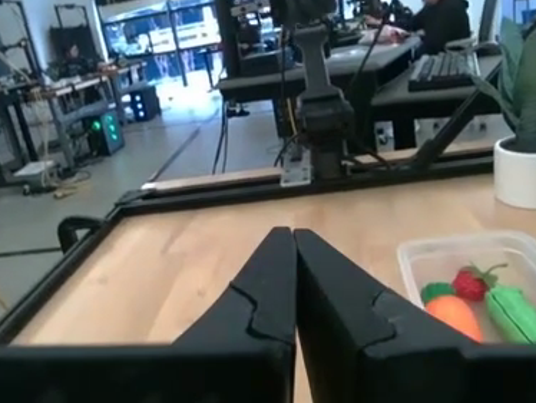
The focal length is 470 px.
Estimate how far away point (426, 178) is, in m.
0.730
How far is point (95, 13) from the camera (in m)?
5.249
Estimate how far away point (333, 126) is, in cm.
73.1
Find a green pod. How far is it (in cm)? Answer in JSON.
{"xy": [516, 317], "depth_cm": 36.0}
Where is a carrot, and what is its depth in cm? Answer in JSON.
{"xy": [446, 306], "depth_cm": 36.7}
